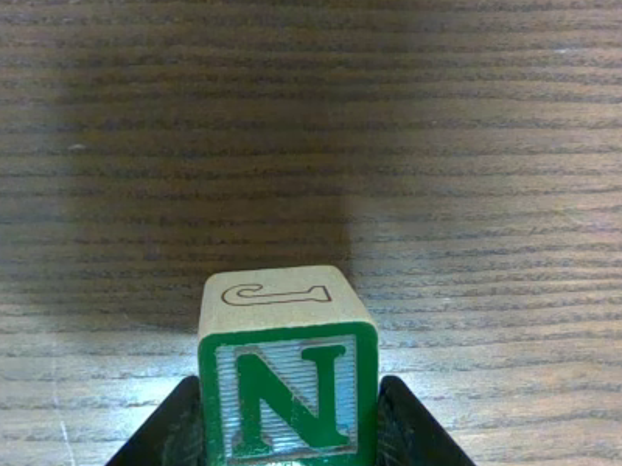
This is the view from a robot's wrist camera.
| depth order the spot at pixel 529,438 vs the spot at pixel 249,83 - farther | The spot at pixel 529,438 |
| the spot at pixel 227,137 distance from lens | 0.101 m |
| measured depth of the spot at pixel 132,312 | 0.107 m |
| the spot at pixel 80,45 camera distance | 0.093 m |
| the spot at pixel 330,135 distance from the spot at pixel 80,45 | 0.051 m |
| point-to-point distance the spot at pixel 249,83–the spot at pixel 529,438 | 0.111 m |
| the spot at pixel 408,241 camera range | 0.113 m |
